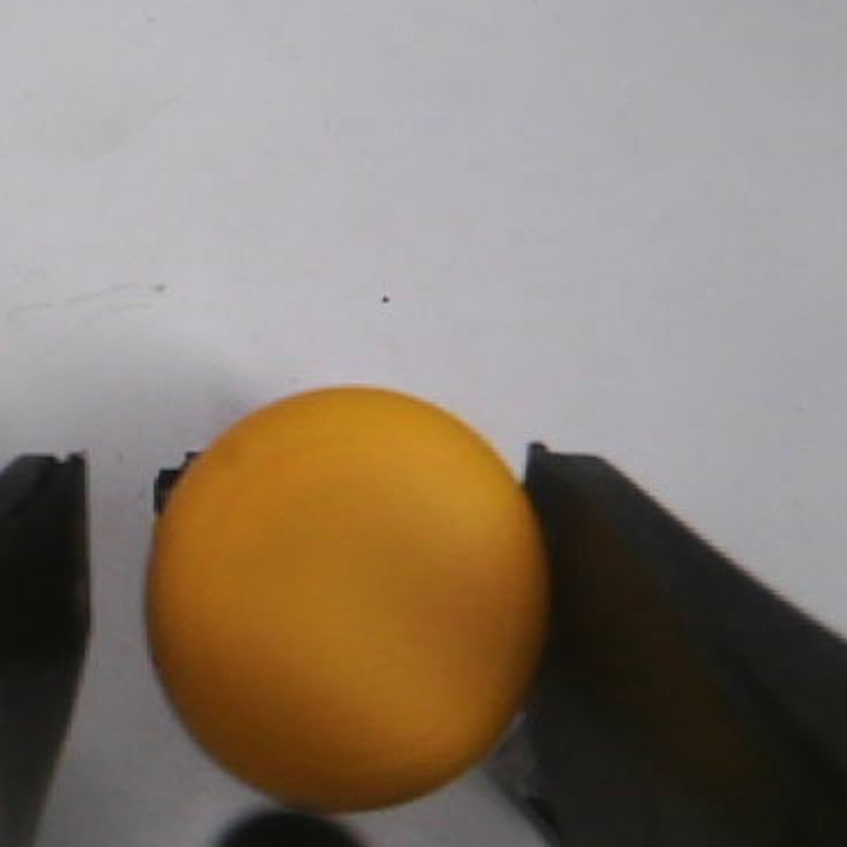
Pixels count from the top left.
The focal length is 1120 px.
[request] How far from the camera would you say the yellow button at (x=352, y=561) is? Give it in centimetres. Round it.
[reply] 10 cm
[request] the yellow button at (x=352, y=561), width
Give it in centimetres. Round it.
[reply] 4 cm
